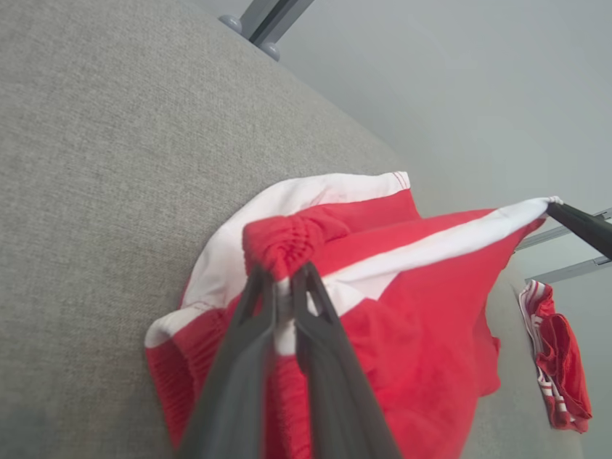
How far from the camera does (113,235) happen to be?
0.14 meters

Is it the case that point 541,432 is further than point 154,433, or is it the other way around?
point 541,432

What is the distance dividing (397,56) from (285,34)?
7.66 inches

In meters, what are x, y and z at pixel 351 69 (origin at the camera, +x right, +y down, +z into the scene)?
(0.080, -0.285, 0.650)

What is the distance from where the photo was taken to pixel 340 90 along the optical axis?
2.249 ft

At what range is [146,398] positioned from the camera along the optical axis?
12.2cm

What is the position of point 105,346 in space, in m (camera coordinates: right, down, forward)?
(-0.070, 0.041, 0.120)

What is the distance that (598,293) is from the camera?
38.51 inches

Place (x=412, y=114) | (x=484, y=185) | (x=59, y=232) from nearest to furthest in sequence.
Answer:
(x=59, y=232), (x=412, y=114), (x=484, y=185)

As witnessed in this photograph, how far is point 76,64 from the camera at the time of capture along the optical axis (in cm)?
16.2

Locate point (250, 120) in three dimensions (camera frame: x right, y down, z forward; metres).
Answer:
(-0.037, -0.073, 0.240)

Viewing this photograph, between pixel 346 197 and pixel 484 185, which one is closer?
pixel 346 197

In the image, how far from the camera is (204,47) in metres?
0.25

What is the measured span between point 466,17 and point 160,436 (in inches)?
26.83

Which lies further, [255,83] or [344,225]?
[255,83]

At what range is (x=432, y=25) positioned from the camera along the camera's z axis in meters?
0.59

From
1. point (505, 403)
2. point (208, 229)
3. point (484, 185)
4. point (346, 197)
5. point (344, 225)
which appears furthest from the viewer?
point (484, 185)

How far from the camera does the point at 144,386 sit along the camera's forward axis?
0.12 meters

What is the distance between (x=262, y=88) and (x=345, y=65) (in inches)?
16.62

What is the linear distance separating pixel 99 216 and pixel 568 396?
0.53 metres

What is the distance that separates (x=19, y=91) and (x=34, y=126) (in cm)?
1.8

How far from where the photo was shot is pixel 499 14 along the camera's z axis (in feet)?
1.89

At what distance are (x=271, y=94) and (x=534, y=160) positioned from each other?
0.82m
